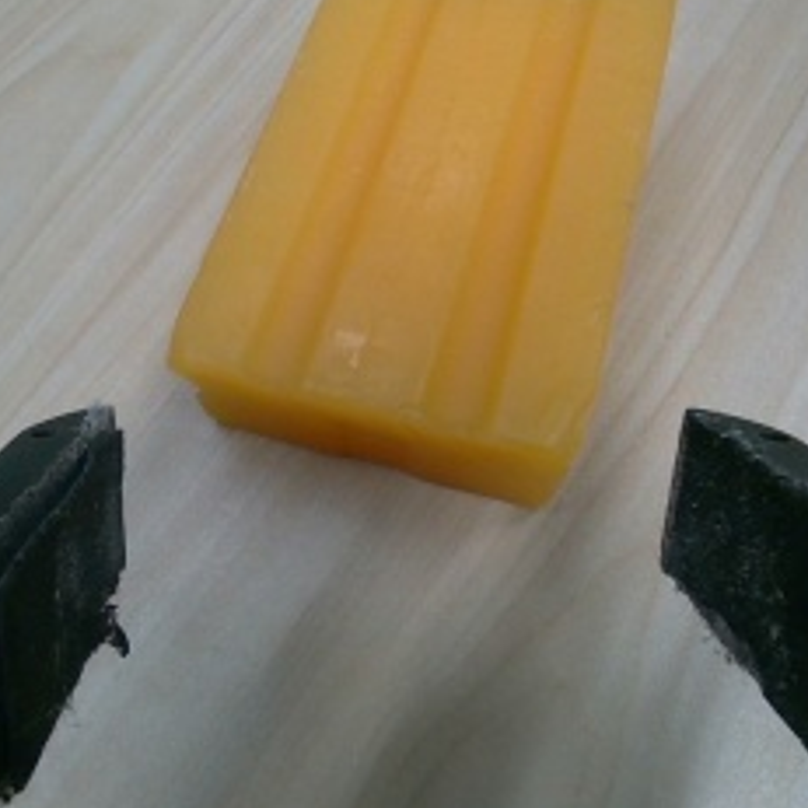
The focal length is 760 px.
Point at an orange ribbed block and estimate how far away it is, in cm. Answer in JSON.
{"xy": [428, 232], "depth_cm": 13.1}
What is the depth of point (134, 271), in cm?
17.5
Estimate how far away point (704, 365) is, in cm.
14.8
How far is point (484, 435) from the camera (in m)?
0.118
